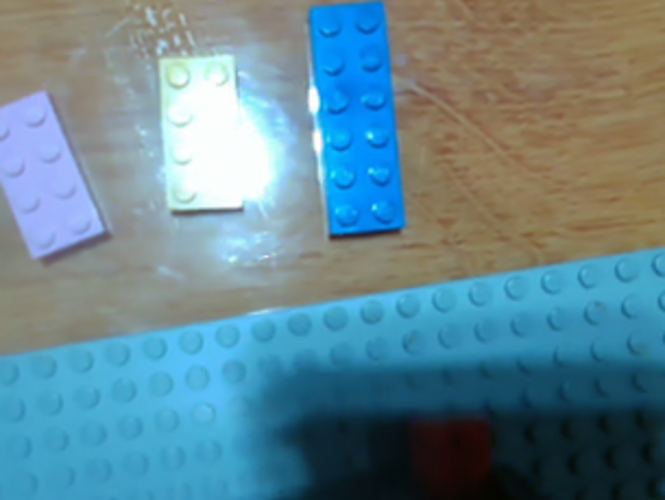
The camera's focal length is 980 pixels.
In a swap of the yellow block near (197, 81) and the small blue Lego block near (352, 86), is the yellow block near (197, 81)'s trip across the image toward the left or right?
(a) left (b) right
b
Which way does the yellow block near (197, 81) slide in the picture if it's pulled toward the small blue Lego block near (352, 86), left or right?
(a) right (b) left
a
